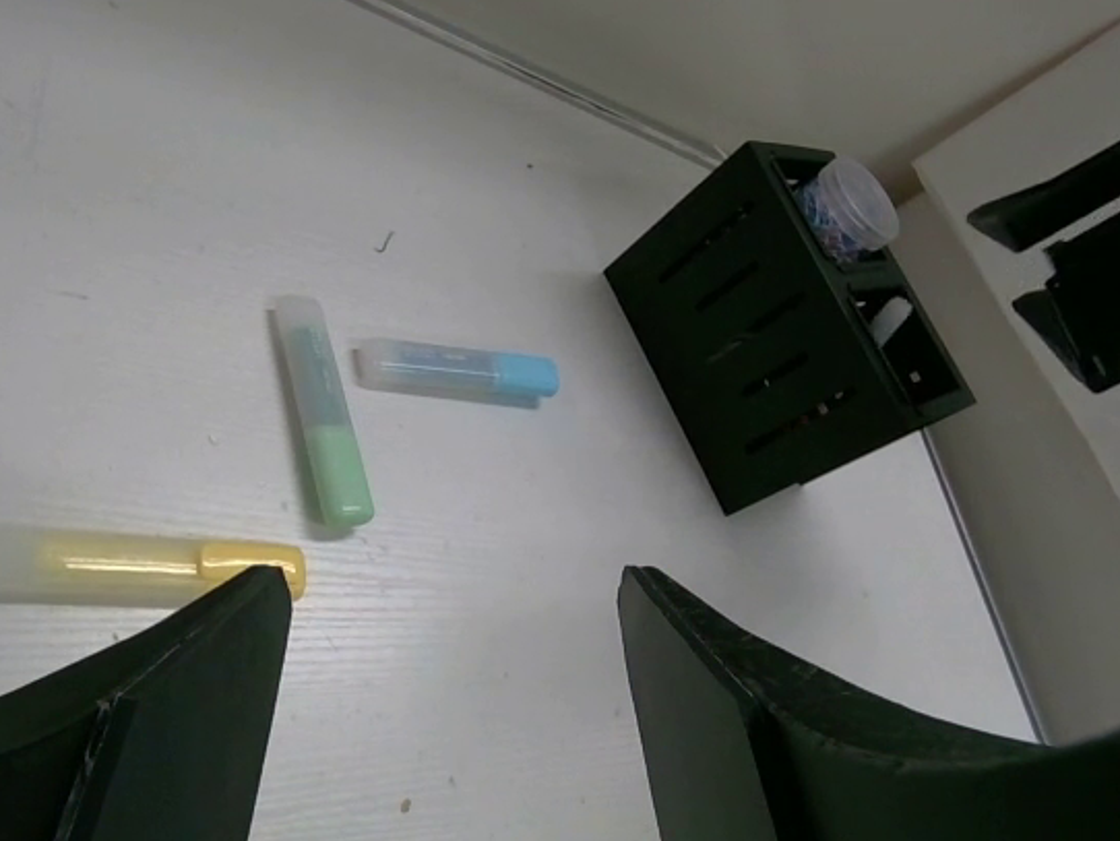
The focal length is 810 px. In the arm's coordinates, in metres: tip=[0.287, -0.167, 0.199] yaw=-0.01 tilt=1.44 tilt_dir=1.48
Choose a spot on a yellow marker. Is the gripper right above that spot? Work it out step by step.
Yellow marker: pixel (25, 563)
Spot straight below the gripper: (181, 765)
Gap right in the image: about -0.068 m
Gap up in the image: about 0.059 m
Image right, in the arm's axes = (cos(yaw), sin(yaw)) = (cos(-0.01), sin(-0.01)) = (1.000, -0.010)
Image up, in the arm's axes = (-sin(yaw), cos(yaw)) = (0.010, 1.000)
Move = gap right * image right + gap up * image up = -0.068 * (1.000, -0.010) + 0.059 * (0.010, 1.000) = (-0.067, 0.060) m
Target = tip + move = (0.287, -0.167) + (-0.067, 0.060) = (0.220, -0.107) m
Distance to move = sqrt((-0.067)^2 + 0.060^2) = 0.090 m
Lined up (within 0.02 m)? 0.090 >= 0.02, so no
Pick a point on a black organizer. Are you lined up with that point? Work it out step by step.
Black organizer: pixel (751, 325)
Spot straight below the gripper: (181, 765)
Gap right in the image: about 0.263 m
Gap up in the image: about 0.269 m
Image right, in the arm's axes = (cos(yaw), sin(yaw)) = (cos(-0.01), sin(-0.01)) = (1.000, -0.010)
Image up, in the arm's axes = (-sin(yaw), cos(yaw)) = (0.010, 1.000)
Move = gap right * image right + gap up * image up = 0.263 * (1.000, -0.010) + 0.269 * (0.010, 1.000) = (0.266, 0.266) m
Target = tip + move = (0.287, -0.167) + (0.266, 0.266) = (0.553, 0.099) m
Distance to move = sqrt(0.266^2 + 0.266^2) = 0.376 m
Lined up (within 0.02 m)? 0.376 >= 0.02, so no
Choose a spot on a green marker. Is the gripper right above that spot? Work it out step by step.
Green marker: pixel (300, 321)
Spot straight below the gripper: (181, 765)
Gap right in the image: about 0.014 m
Gap up in the image: about 0.203 m
Image right, in the arm's axes = (cos(yaw), sin(yaw)) = (cos(-0.01), sin(-0.01)) = (1.000, -0.010)
Image up, in the arm's axes = (-sin(yaw), cos(yaw)) = (0.010, 1.000)
Move = gap right * image right + gap up * image up = 0.014 * (1.000, -0.010) + 0.203 * (0.010, 1.000) = (0.016, 0.203) m
Target = tip + move = (0.287, -0.167) + (0.016, 0.203) = (0.303, 0.036) m
Distance to move = sqrt(0.016^2 + 0.203^2) = 0.204 m
Lined up (within 0.02 m)? 0.204 >= 0.02, so no
